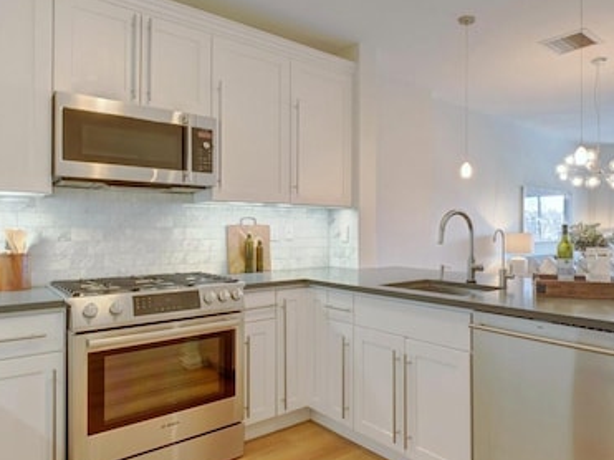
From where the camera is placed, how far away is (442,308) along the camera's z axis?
214 centimetres

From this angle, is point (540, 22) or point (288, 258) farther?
point (288, 258)

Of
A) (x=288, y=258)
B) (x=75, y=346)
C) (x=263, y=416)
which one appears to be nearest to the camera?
(x=75, y=346)

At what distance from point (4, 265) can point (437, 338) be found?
7.14 ft

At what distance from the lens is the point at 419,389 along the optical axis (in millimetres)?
2278

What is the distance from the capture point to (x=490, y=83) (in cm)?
438

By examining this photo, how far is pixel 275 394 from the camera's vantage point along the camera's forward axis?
293cm

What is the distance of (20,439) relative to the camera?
2254 millimetres

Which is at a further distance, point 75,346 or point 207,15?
point 207,15

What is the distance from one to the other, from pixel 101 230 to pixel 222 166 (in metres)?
0.78

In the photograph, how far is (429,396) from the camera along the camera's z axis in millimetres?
2225

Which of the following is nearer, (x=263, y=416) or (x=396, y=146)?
(x=263, y=416)

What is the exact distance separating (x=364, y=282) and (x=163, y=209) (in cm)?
137

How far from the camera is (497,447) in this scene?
1893 millimetres

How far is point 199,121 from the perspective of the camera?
2.90m

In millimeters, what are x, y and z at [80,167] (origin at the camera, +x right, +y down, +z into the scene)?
(-1087, -307, 2573)

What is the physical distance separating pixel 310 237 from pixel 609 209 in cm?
575

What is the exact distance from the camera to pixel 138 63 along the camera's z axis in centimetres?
278

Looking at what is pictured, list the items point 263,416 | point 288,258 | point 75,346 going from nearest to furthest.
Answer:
point 75,346 → point 263,416 → point 288,258

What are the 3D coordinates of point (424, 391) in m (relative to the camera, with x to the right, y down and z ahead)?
(0.58, 0.79, 2.25)

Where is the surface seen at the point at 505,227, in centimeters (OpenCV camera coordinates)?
(263, -3, 590)

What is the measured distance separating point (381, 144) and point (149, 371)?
8.64ft

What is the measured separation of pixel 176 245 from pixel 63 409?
1.17 m
